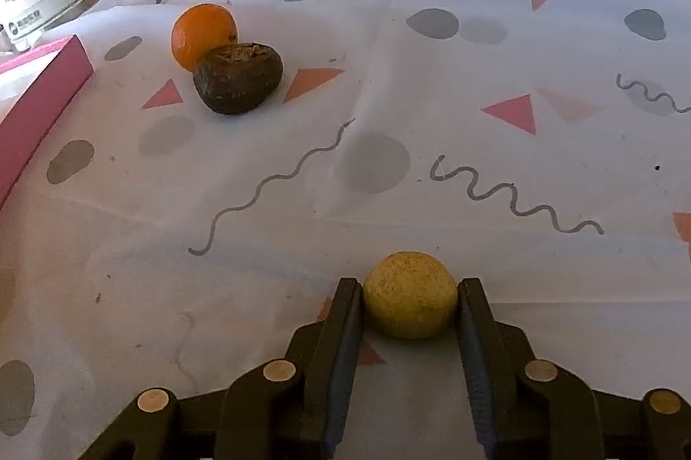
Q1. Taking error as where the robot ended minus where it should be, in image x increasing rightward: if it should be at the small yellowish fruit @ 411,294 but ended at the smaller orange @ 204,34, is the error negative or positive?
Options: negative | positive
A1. negative

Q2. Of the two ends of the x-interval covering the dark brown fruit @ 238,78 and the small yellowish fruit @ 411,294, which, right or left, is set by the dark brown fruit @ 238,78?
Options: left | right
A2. left

